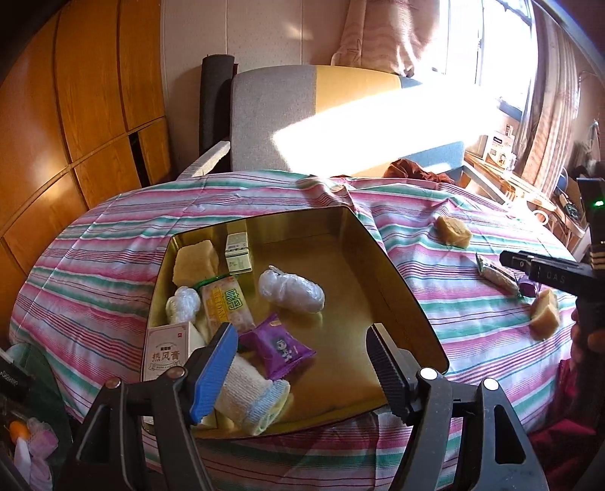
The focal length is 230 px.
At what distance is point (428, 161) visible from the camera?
891 mm

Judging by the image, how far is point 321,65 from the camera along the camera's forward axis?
72.4 centimetres

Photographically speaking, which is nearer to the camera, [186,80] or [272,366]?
[272,366]

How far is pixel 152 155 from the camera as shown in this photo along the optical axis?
92.8cm

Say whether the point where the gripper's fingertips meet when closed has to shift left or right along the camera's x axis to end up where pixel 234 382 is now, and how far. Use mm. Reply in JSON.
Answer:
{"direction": "left", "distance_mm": 53}

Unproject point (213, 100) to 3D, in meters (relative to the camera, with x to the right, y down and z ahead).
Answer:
(-0.419, -0.789, 0.851)

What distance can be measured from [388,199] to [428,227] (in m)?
0.117

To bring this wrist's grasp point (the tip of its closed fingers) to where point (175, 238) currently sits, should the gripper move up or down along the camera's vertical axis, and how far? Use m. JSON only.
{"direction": "up", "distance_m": 0.073}

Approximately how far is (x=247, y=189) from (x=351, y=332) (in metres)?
0.387

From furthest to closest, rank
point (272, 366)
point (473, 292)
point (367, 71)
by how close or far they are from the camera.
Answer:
point (367, 71), point (473, 292), point (272, 366)

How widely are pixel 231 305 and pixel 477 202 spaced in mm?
709

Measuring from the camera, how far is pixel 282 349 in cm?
19.8

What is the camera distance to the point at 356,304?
281mm

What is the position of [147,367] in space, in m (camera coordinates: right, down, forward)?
(-0.139, 0.094, 0.162)

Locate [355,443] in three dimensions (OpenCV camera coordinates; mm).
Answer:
(49, 163, 160)

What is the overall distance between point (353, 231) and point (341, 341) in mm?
168

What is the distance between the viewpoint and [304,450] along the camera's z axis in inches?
6.26

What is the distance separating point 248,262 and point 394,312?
19.2 cm

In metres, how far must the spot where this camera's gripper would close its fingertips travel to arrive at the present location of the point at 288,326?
0.136

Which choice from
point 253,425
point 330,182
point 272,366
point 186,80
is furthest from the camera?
point 186,80

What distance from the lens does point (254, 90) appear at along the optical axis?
0.791 meters

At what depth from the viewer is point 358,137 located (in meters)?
0.880

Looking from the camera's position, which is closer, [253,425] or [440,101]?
[253,425]

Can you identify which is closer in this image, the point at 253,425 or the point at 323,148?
the point at 253,425

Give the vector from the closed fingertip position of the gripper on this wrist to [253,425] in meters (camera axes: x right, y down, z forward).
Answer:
(-0.036, 0.089, 0.015)

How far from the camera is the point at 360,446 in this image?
0.518ft

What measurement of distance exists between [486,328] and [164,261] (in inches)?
17.96
